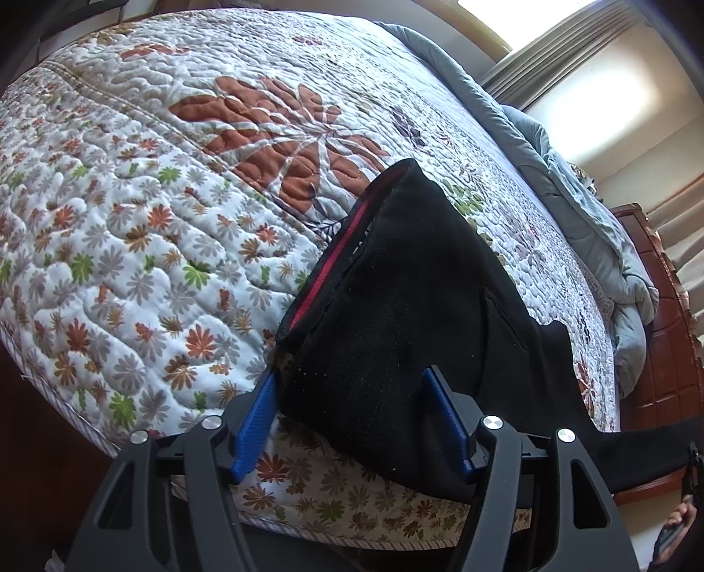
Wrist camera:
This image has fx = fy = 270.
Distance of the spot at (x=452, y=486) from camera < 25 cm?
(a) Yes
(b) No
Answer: a
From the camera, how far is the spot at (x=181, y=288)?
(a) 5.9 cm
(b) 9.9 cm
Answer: b
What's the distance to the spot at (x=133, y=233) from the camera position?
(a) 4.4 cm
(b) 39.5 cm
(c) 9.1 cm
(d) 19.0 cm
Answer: c
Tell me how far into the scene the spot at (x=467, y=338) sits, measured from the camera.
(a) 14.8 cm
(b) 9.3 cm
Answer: a
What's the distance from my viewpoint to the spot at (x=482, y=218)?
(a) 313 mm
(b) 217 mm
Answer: a
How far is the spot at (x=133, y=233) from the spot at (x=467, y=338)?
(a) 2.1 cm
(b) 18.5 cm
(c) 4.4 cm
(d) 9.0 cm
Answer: b
